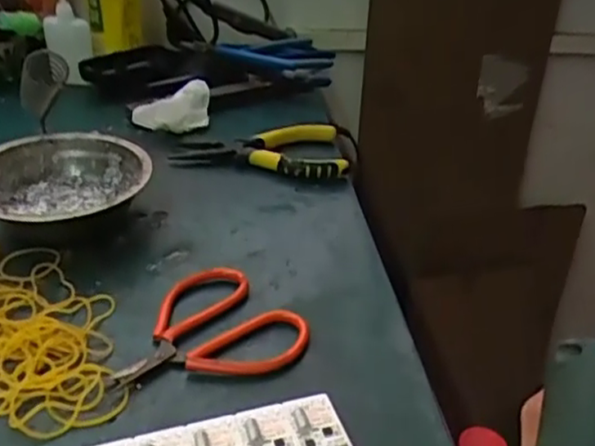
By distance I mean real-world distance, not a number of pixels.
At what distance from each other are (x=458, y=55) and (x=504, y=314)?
441 millimetres

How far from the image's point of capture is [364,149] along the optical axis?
0.756 metres

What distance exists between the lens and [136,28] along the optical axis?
0.695m

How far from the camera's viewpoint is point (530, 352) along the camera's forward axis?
3.192 ft

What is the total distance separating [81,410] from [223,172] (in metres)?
0.246

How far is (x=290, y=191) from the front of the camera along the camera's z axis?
50.3 cm

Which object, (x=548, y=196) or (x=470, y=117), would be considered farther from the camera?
(x=548, y=196)

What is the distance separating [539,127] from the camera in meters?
0.785

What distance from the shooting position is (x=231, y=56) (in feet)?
2.019

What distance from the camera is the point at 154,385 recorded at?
34.6 cm

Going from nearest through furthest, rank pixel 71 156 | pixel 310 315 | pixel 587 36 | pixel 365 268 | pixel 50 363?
pixel 50 363 < pixel 310 315 < pixel 365 268 < pixel 71 156 < pixel 587 36

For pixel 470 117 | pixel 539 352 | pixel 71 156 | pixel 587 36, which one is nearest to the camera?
pixel 71 156

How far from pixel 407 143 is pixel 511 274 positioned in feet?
0.927

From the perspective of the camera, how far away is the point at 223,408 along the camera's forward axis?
1.094 feet

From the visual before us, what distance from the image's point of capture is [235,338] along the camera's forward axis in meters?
0.372

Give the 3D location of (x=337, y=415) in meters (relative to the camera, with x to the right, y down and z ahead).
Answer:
(0.021, 0.100, 0.333)

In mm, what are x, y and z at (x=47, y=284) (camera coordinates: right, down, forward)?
(-158, 39, 406)

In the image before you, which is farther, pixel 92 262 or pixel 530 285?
pixel 530 285

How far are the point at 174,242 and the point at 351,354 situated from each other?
0.515 feet

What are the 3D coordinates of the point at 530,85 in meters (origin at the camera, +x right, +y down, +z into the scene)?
(0.273, -0.161, 0.751)

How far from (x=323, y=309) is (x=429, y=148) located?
0.456m

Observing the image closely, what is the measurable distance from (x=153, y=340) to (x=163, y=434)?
0.067m

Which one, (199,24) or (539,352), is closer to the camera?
(199,24)
